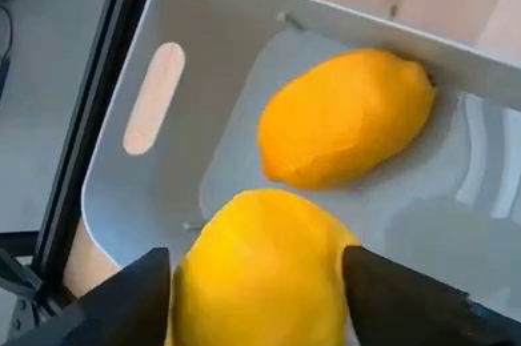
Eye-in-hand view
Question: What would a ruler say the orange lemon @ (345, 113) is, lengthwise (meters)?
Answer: 0.079

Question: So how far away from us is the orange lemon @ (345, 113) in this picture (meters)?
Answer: 0.170

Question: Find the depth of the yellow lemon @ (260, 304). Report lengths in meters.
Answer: 0.091

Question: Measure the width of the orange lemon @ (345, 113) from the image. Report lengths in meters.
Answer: 0.049

